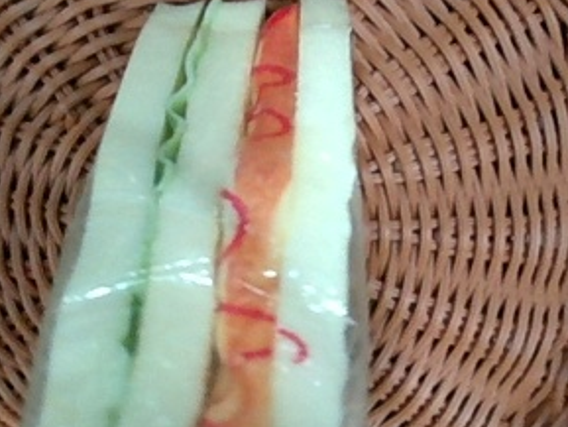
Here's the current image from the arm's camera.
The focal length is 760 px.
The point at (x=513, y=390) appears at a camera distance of 8.3 inches.
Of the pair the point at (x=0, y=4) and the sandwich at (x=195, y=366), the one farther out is the point at (x=0, y=4).
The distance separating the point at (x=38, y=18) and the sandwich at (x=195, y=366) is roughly 4.6 inches.
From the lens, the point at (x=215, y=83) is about 6.2 inches away.
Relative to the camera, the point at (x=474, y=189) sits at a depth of 7.8 inches.
